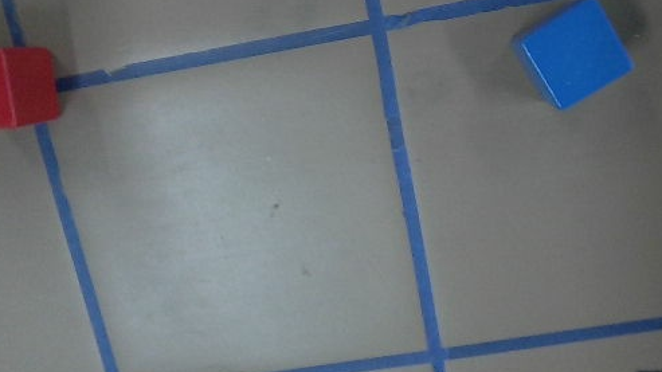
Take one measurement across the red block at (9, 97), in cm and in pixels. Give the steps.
True span ~ 4.8 cm
Endpoints: (8, 48), (11, 126)
Span in pixels = sqrt((11 - 8)**2 + (126 - 48)**2) = 78 px
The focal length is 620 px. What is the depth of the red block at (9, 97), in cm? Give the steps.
Distance from the camera = focal length * true span / span in pixels = 620 * 4.8 / 78 = 38.2 cm
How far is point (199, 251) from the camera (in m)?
0.450
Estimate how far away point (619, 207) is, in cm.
43.0
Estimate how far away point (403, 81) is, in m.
0.419
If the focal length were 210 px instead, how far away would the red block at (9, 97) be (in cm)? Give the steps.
Distance from the camera = focal length * true span / span in pixels = 210 * 4.8 / 78 = 12.9 cm
